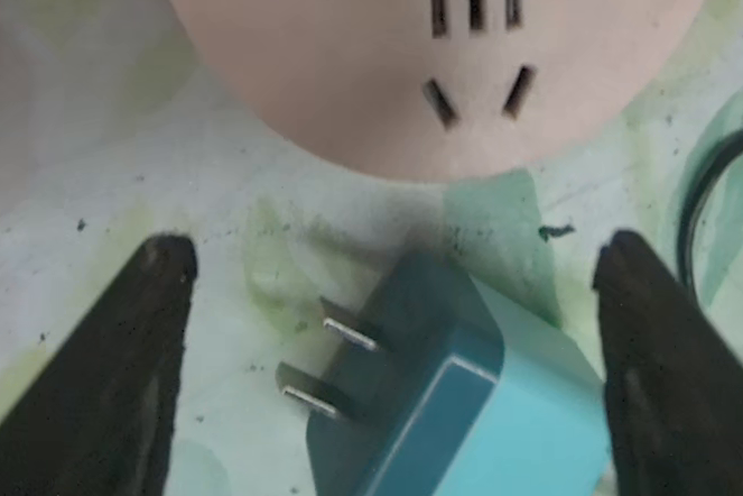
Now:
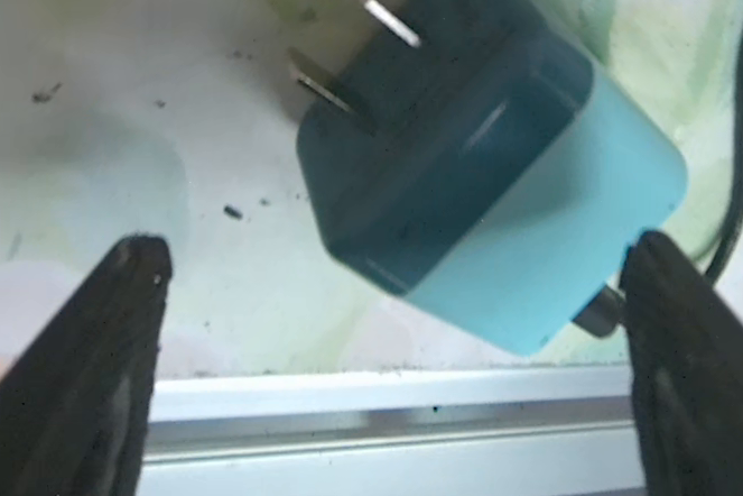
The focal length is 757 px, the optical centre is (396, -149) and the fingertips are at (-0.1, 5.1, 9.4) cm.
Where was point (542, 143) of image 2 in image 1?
[472, 413]
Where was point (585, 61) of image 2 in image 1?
[497, 339]
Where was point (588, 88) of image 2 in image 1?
[500, 361]
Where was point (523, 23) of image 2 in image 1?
[442, 318]
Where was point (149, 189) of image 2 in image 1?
[200, 492]
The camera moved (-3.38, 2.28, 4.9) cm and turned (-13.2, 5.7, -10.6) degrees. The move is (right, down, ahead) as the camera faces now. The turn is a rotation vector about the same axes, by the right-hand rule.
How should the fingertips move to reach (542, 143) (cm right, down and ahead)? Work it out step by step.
In image 1: (472, 413)
Lens distortion: small
With the camera's turn undone = (472, 413) rotated by (13.2, -5.7, 10.6) degrees = (315, 177)
Disparity in x = 315 - 542 = -227 px
Pixels from centre = 315 - 396 = -81 px
Depth = (focal length × move right - pixels from centre × move ahead) / disparity = (757 × (-3.38) - (-81) × 4.9) / (-227) = (-2558.66 - (-396.9)) / (-227) = -2161.76 / (-227) = 9.5 cm
Right of the camera ≈ 1.8 cm
Down from the camera ≈ 3.4 cm
Offset = (right, down, depth) - fingertips = (1.8, 3.4, 9.5) - (-0.1, 5.1, 9.4) = (1.9, -1.7, 0.1) cm
Between the fingers? maybe
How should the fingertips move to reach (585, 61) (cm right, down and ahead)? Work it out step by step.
In image 1: (497, 339)
Lens distortion: small
With the camera's turn undone = (497, 339) rotated by (13.2, -5.7, 10.6) degrees = (348, 123)
Disparity in x = 348 - 585 = -237 px
Pixels from centre = 348 - 396 = -48 px
Depth = (focal length × move right - pixels from centre × move ahead) / disparity = (757 × (-3.38) - (-48) × 4.9) / (-237) = (-2558.66 - (-235.2)) / (-237) = -2323.46 / (-237) = 9.8 cm
Right of the camera ≈ 2.5 cm
Down from the camera ≈ 2.5 cm
Offset = (right, down, depth) - fingertips = (2.5, 2.5, 9.8) - (-0.1, 5.1, 9.4) = (2.6, -2.6, 0.4) cm
Between the fingers? no
